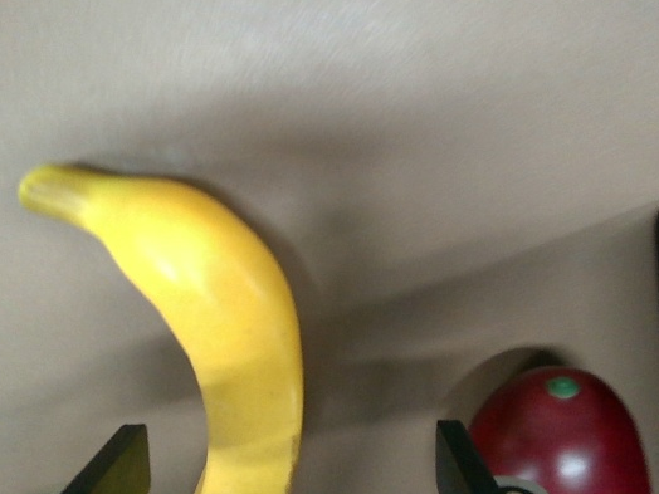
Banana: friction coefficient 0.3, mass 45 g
Question: camera to point <154, 101> distance pls
Give it in centimetres. Leave out the unit.
Answer: 15.7

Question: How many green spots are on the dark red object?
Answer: One

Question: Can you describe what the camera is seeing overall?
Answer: A yellow banana, which looks like a toy, lies on a plain greyish-beige surface on the left. A shiny dark red fruit-like object with a green spot sits at the lower right, and dark gripper fingers show at the bottom edge. Soft shadows fall across the surface.

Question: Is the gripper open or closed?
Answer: Open

Question: Which is farther out, point <639, 386> or the elongated dark red fruit near <561, 439>?
Answer: point <639, 386>

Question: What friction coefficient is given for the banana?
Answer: 0.3

Question: which one closer to camera, point <423, 385> or the banana near <221, 321>?
Answer: banana near <221, 321>

